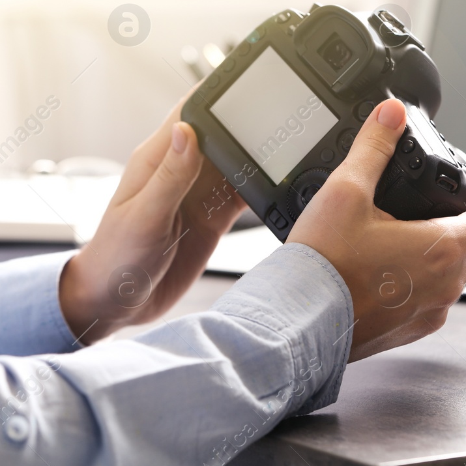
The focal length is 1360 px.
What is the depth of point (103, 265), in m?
0.838
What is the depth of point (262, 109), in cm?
73.2
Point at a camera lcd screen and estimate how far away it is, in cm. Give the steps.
Location: (274, 115)
Edges: (247, 69), (300, 160)
Span in the image = √((300 − 247)² + (160 − 69)²) = 105 px
Physical span ≈ 5.6 cm
Distance = focal length × physical span ÷ span in the image = 1360 × 5.6 ÷ 105 = 72.5 cm
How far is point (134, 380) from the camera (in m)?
0.615
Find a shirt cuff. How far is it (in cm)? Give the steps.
Location: (300, 319)
Edges: (275, 251), (333, 402)
Span in the image = √((333 − 275)² + (402 − 251)²) = 162 px
Physical span ≈ 7.8 cm
Distance = focal length × physical span ÷ span in the image = 1360 × 7.8 ÷ 162 = 65.5 cm
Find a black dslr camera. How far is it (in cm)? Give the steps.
Location: (325, 113)
Edges: (197, 90), (465, 154)
Span in the image = √((465 − 197)² + (154 − 90)²) = 276 px
Physical span ≈ 14.6 cm
Distance = focal length × physical span ÷ span in the image = 1360 × 14.6 ÷ 276 = 71.9 cm
